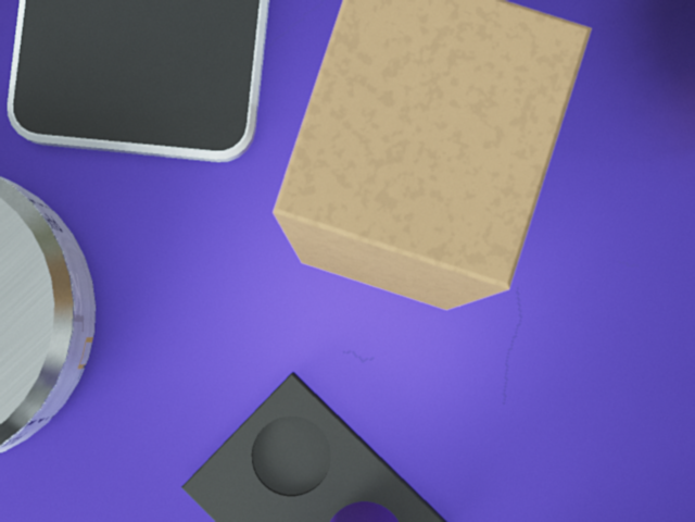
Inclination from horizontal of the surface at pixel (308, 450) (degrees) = 0
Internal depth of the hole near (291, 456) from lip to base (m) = 0.003
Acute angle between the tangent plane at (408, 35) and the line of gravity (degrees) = 90
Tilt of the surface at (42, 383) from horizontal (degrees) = 45
